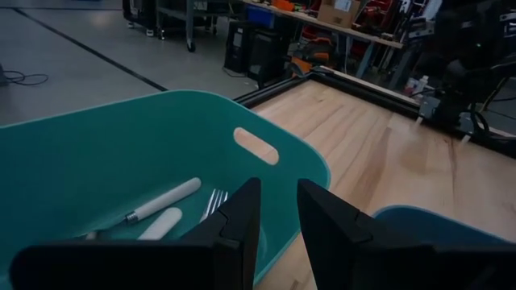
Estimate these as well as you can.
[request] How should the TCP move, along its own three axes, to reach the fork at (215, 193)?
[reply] Left by 6.4 centimetres, down by 10.4 centimetres, forward by 18.0 centimetres
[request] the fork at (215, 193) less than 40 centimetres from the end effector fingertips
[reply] Yes
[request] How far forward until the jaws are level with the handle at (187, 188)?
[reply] 17.0 centimetres
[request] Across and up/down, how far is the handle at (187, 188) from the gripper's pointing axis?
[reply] Left by 9.4 centimetres, down by 9.2 centimetres
